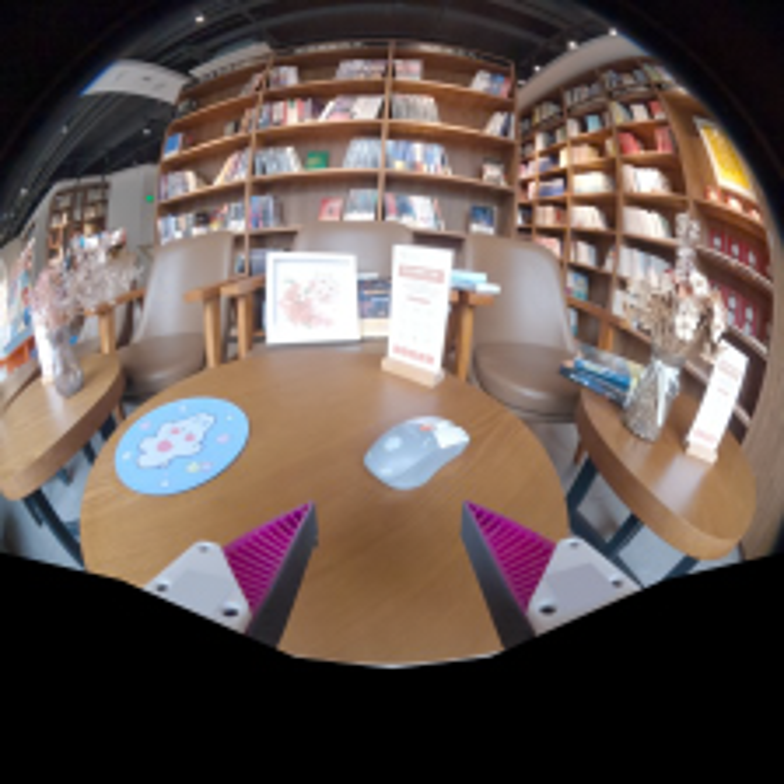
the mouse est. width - 5.8 centimeters
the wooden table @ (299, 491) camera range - 27.8 centimeters
